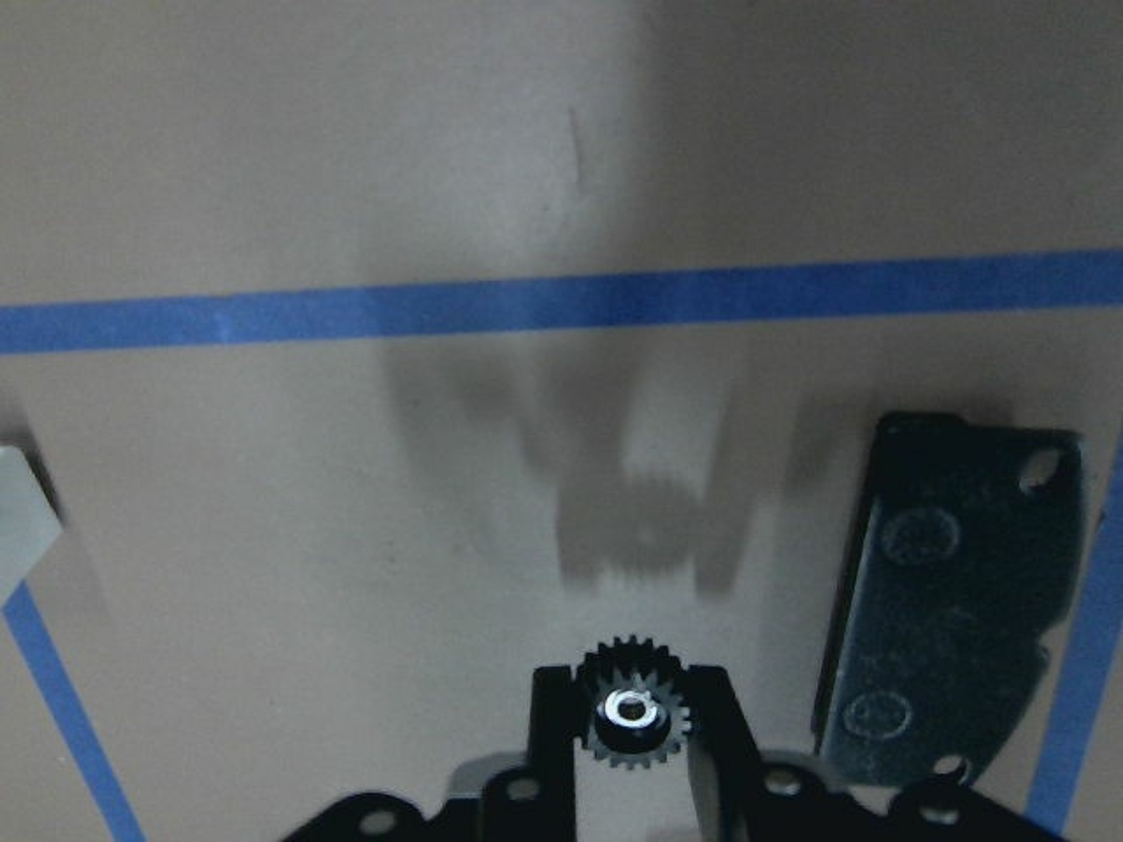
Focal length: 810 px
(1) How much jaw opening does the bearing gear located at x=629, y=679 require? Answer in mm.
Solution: Around 16 mm, I'd say.
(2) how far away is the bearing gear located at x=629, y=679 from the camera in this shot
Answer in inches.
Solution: About 5.6 in from the camera.
